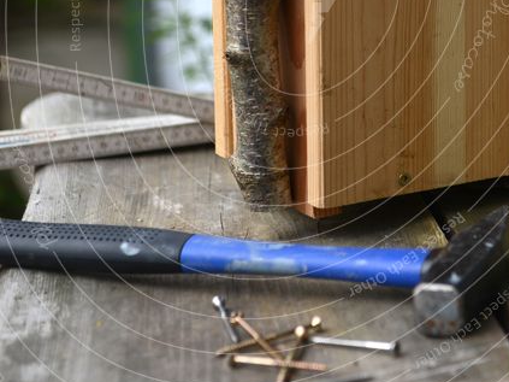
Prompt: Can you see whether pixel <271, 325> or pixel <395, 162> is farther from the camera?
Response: pixel <395, 162>

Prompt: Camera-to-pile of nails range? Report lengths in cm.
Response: 83.4 cm

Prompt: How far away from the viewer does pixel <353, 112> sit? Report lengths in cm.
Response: 97.7 cm

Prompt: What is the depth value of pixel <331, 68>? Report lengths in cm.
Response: 96.4 cm

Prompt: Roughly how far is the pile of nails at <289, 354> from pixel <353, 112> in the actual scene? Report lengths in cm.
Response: 18.5 cm

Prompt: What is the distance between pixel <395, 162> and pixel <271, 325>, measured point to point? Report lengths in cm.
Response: 16.6 cm

